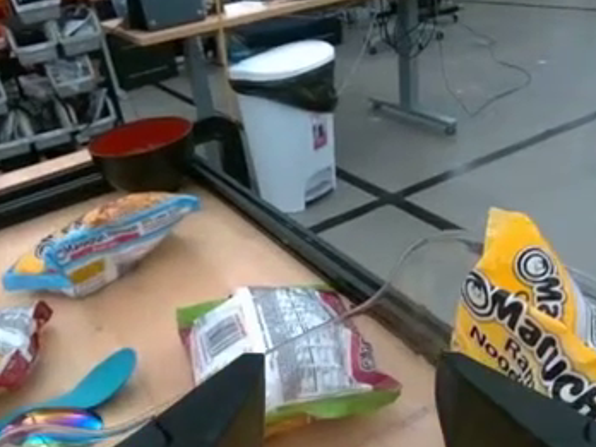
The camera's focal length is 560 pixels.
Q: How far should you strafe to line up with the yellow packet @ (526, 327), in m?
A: right 0.075
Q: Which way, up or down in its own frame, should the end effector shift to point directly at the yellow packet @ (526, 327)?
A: down
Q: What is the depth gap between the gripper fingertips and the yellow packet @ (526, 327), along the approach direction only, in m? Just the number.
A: 0.090
